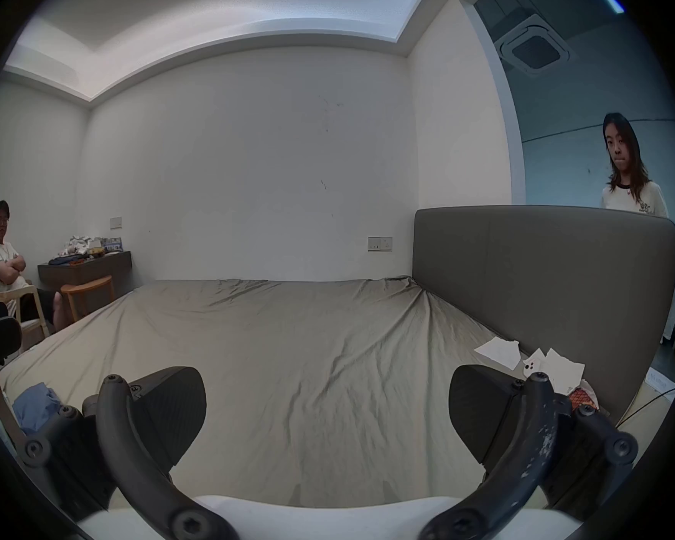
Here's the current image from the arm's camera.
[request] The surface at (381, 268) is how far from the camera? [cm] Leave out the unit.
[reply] 152.7
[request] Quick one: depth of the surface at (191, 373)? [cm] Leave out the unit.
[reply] 7.4
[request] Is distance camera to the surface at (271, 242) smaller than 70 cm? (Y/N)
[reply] N
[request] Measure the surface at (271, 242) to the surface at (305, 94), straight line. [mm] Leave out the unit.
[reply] 1093
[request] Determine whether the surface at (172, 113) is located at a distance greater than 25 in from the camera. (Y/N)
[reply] Y
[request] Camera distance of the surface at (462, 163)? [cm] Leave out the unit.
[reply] 92.6
